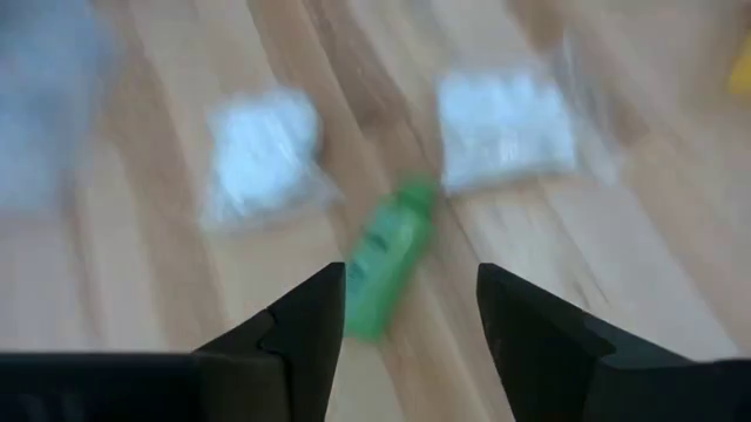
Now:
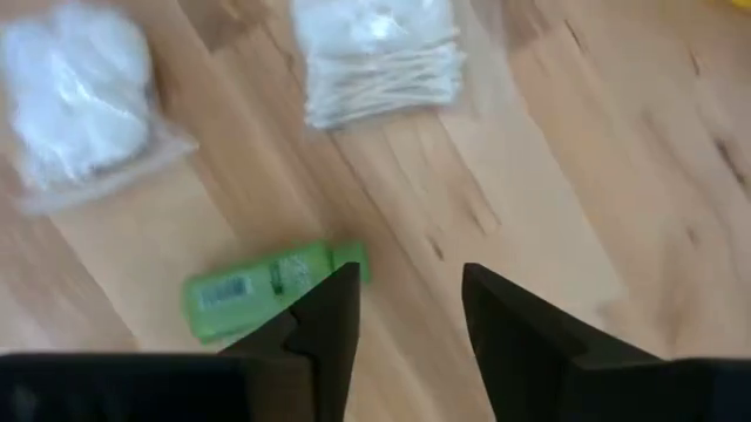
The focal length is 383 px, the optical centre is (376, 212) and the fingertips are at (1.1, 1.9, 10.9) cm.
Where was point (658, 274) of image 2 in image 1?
out of view
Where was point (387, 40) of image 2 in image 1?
[515, 123]
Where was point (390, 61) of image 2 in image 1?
[515, 139]
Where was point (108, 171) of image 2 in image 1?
[266, 205]
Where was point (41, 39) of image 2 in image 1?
[253, 114]
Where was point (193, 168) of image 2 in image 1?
[329, 217]
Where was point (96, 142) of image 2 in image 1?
[266, 181]
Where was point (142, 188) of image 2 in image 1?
[286, 225]
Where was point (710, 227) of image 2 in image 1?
out of view
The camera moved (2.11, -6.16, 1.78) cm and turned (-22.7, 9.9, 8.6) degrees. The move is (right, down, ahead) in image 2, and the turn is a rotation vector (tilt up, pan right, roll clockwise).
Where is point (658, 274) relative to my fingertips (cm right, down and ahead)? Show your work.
Same point in image 1: out of view, so can't triangulate
Depth ≈ 20.9 cm
Right of the camera ≈ 15.6 cm
Down from the camera ≈ 3.4 cm
Offset = (right, down, depth) - fingertips = (15.6, 3.4, 20.9) - (1.1, 1.9, 10.9) = (14.5, 1.5, 10.0) cm
Between the fingers? no
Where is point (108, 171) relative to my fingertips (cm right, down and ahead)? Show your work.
Same point in image 1: (266, 205)
Lens distortion: small
Corrected for the turn = (266, 205) rotated by (22.7, -9.9, -8.6) degrees = (164, 63)
Parallax in y = 63 - 171 = -108 px
Pixels from centre = 63 - 212 = -149 px
Depth = (focal length · move down - pixels from centre · move ahead) / parallax = (383 · (-6.16) - (-149) · 1.78) / (-108) = (-2359.28 - (-265.22)) / (-108) = -2094.06 / (-108) = 19.4 cm
Right of the camera = (x - centre x) · depth / focal length = (108 - 376) · 19.4 / 383 = -13.6 cm
Down from the camera = (y - centre y) · depth / focal length = (171 - 212) · 19.4 / 383 = -2.1 cm
Offset = (right, down, depth) - fingertips = (-13.6, -2.1, 19.4) - (1.1, 1.9, 10.9) = (-14.7, -4.0, 8.5) cm
Between the fingers? no
